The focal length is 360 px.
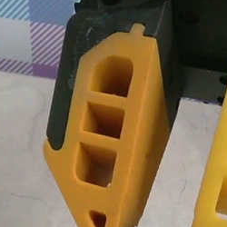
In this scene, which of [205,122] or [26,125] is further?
[205,122]

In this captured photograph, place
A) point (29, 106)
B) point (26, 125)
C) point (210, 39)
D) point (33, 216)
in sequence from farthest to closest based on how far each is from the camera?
point (29, 106), point (26, 125), point (33, 216), point (210, 39)

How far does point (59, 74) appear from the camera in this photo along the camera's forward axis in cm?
10.2

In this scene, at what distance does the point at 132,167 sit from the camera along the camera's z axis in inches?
3.62

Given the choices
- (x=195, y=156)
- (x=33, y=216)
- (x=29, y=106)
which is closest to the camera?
(x=33, y=216)

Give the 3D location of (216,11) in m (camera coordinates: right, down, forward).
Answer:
(0.030, -0.030, 0.106)

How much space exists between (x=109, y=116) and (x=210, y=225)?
3.9cm

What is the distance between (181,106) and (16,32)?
1.203 feet

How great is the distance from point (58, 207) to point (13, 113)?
8.51 inches

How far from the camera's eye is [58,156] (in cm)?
9.7

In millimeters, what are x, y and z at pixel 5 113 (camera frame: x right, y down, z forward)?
(-174, 0, 584)

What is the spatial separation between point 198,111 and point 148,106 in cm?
55.3

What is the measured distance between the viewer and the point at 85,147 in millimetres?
97

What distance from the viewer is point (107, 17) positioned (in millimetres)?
103

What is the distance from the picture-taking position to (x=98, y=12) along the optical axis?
10.6 cm

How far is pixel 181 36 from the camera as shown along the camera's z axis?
0.119 m

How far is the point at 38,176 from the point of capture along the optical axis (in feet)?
1.540

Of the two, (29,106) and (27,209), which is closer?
(27,209)

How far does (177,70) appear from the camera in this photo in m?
0.130

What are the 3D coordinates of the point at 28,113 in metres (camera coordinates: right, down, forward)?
(-0.137, 0.002, 0.588)

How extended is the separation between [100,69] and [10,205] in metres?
0.367

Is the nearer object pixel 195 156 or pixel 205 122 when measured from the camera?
pixel 195 156

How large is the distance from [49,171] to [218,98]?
0.370m
